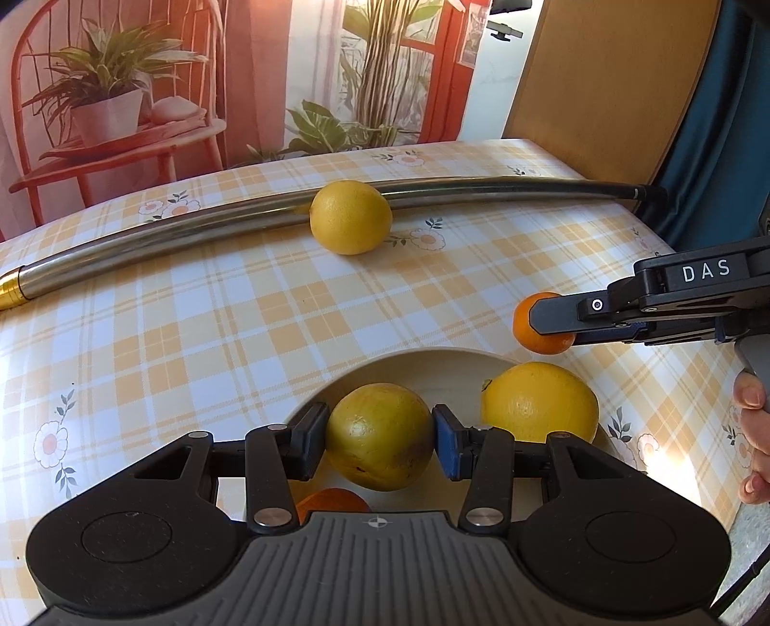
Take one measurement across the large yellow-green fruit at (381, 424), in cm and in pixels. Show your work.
True span: about 4.2 cm
Opposite edges: (374, 490), (387, 382)
Span in pixels = sqrt((387 - 374)^2 + (490 - 382)^2) = 109 px
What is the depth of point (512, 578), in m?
0.043
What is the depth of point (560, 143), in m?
0.551
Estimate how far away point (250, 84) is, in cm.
49.6
